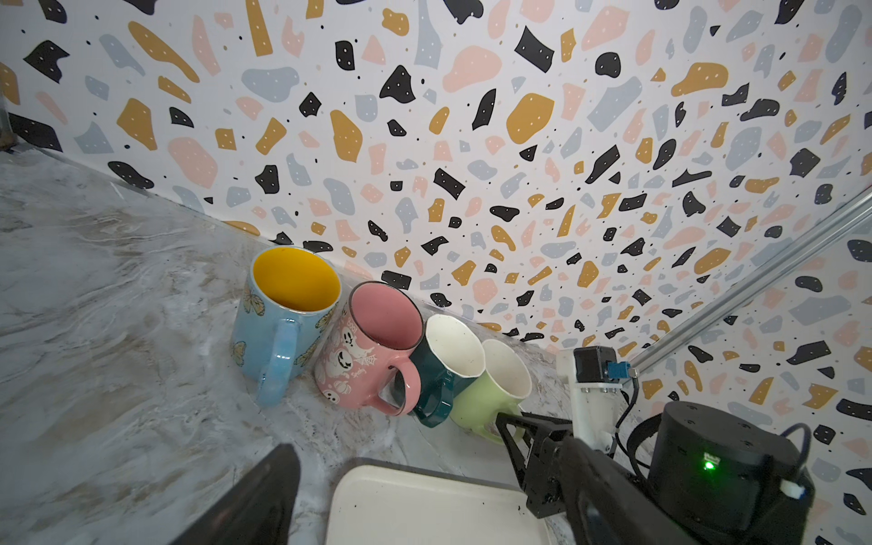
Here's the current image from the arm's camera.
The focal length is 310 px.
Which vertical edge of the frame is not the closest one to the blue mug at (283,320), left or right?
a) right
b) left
a) right

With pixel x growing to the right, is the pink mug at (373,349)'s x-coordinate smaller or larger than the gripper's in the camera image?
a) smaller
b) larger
a) smaller

